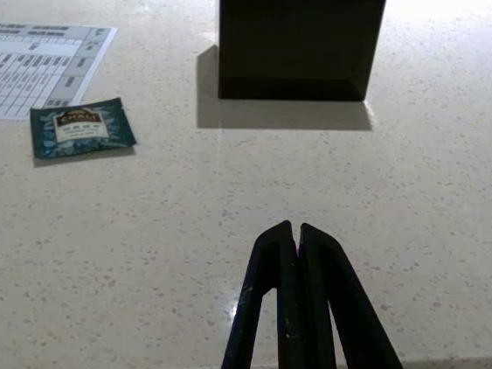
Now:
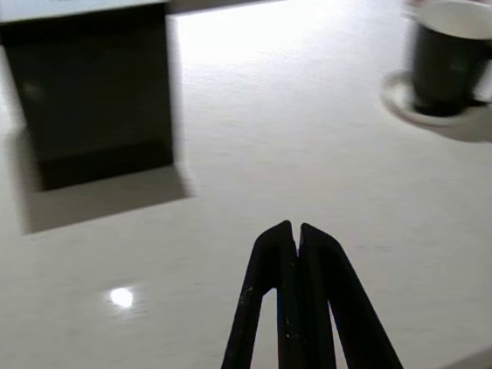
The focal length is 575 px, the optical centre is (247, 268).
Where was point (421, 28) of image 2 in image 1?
out of view
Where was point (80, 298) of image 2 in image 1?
[239, 188]
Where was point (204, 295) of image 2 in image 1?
[371, 214]
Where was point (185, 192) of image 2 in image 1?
[366, 126]
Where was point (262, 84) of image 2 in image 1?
[464, 56]
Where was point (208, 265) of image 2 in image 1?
[380, 190]
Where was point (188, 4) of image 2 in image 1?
hidden
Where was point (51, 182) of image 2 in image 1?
[232, 93]
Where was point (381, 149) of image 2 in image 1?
out of view
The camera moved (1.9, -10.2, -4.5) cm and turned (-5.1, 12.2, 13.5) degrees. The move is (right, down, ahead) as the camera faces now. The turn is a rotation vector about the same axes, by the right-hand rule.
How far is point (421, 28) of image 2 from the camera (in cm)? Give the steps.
Same point in image 1: out of view, so can't triangulate
Estimated depth ≈ 57.0 cm
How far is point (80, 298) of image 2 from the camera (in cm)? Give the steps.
Same point in image 1: (239, 188)
Lens distortion: small
Corrected for the turn = (239, 188) rotated by (5.1, -12.2, -13.5) degrees = (88, 151)
Disparity in y = 151 - 298 = -147 px
Pixels from centre = 151 - 268 = -117 px
Depth = (focal length × move down - pixels from centre × move ahead) / disparity = (575 × (-10.2) - (-117) × (-4.5)) / (-147) = (-5865 - 526.5) / (-147) = -6391.5 / (-147) = 43.5 cm
